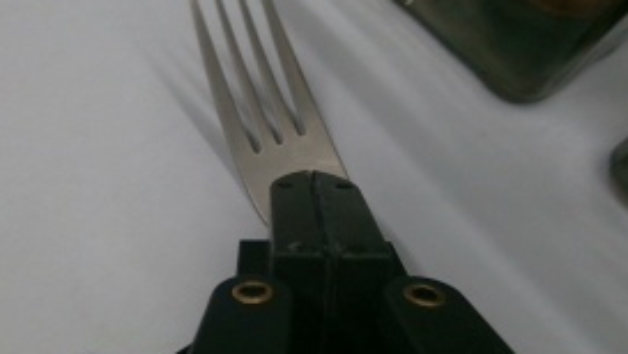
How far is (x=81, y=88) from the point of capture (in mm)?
124

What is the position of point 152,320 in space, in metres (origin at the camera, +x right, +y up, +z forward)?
(-0.034, -0.030, 0.101)

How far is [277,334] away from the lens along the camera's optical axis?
0.06 metres

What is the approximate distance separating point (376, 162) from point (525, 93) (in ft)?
0.14

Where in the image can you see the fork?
(256,88)

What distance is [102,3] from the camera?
5.37 inches

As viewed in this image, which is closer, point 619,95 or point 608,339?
point 608,339

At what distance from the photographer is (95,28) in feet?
0.43

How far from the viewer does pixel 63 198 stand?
110mm

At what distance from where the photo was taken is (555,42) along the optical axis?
4.56 inches

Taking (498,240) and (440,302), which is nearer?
(440,302)

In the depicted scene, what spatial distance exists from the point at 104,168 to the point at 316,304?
67mm

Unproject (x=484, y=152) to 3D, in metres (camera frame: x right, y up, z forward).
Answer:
(0.041, 0.006, 0.127)

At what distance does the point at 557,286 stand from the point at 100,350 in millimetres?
98

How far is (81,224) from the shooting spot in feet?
0.35

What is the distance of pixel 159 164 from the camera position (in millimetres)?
116

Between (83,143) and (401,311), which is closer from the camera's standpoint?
(401,311)

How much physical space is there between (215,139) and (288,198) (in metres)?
0.04
